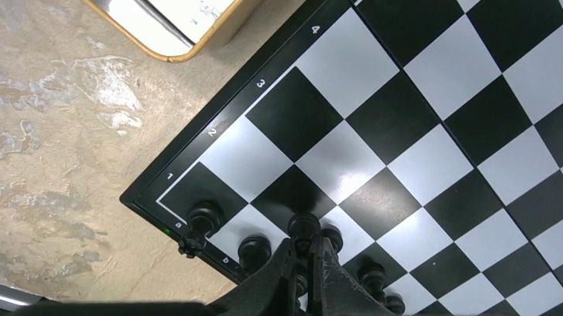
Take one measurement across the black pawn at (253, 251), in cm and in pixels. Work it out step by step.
Actual size ≈ 1.9 cm
Endpoints: (240, 265), (267, 239)
Size in the image = √((267 − 240)² + (265 − 239)²) = 37 px
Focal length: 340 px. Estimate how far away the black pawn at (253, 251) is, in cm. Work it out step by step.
Distance = focal length × actual size / size in the image = 340 × 1.9 / 37 = 17.5 cm
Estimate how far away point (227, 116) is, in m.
0.15
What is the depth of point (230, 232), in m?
0.17
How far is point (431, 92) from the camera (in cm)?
14.8
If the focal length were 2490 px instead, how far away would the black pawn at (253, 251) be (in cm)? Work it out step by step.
Distance = focal length × actual size / size in the image = 2490 × 1.9 / 37 = 127.9 cm
